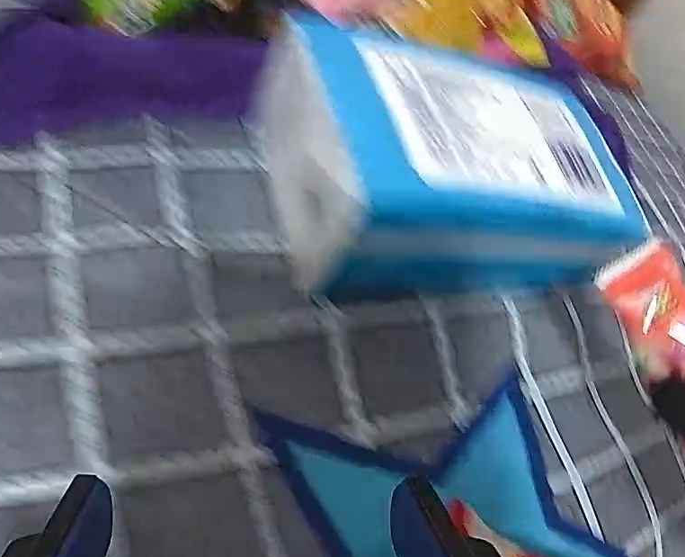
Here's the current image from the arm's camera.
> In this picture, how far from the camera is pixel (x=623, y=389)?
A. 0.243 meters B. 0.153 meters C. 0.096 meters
A
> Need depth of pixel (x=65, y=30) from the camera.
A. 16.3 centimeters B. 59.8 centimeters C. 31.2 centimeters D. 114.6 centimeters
A
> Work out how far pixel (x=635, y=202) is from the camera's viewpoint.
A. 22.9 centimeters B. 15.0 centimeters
A
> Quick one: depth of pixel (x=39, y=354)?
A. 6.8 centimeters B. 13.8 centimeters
B
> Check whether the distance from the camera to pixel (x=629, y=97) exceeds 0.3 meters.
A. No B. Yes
B
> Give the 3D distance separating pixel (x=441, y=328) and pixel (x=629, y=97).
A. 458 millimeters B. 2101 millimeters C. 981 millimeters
A
